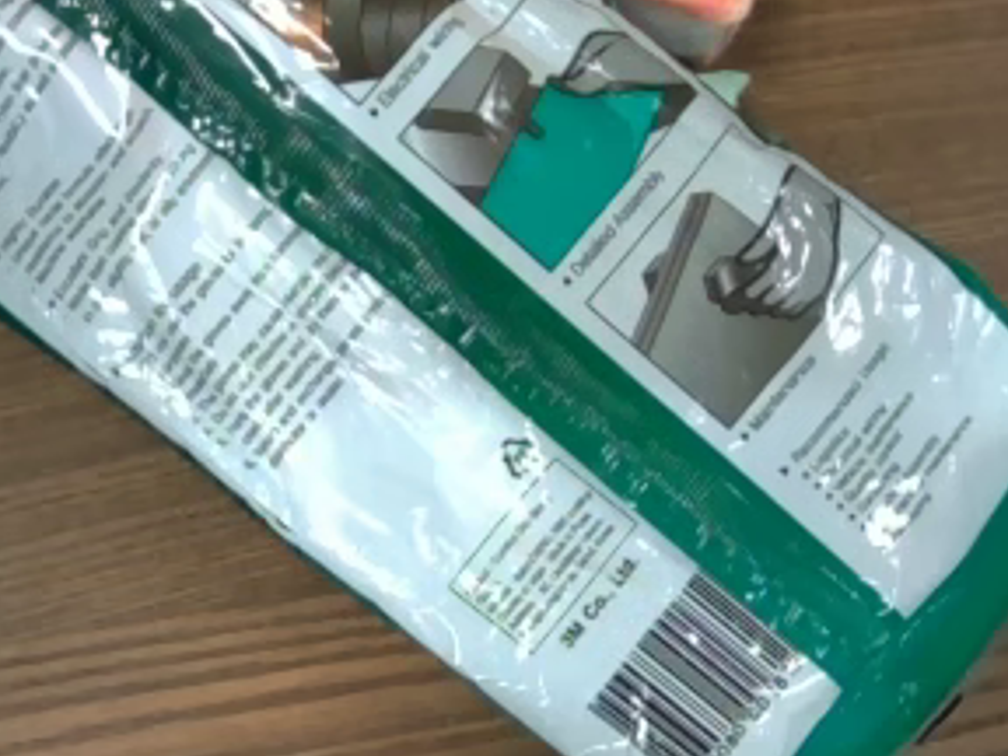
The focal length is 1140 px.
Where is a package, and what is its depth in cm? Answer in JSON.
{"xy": [666, 435], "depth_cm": 22.5}
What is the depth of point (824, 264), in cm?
22.4
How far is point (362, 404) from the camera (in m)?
0.22
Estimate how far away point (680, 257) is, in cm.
22.0
